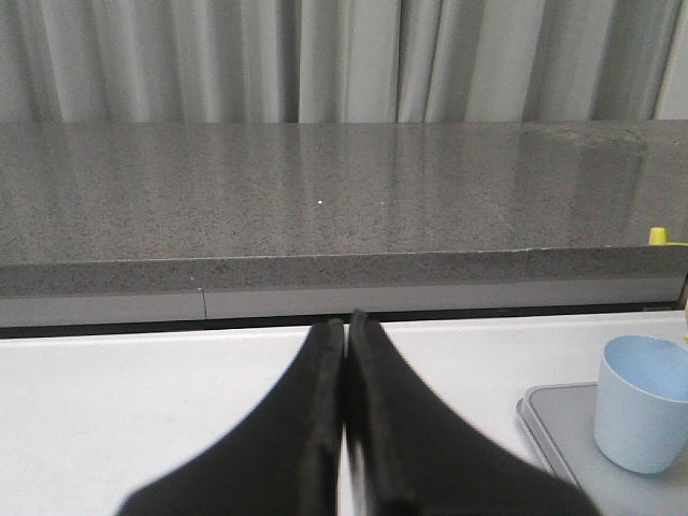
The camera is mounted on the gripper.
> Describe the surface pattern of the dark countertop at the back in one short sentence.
It has a fine, speckled, granite-like pattern.
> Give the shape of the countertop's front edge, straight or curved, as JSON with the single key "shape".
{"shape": "straight"}
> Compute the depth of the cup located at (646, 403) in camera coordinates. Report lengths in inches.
14.3 inches
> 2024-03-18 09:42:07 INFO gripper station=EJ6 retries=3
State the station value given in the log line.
The station is EJ6.
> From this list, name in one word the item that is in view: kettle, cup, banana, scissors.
Cup
